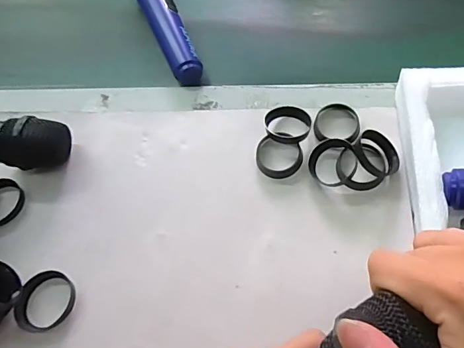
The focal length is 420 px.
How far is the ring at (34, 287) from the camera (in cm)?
33.1
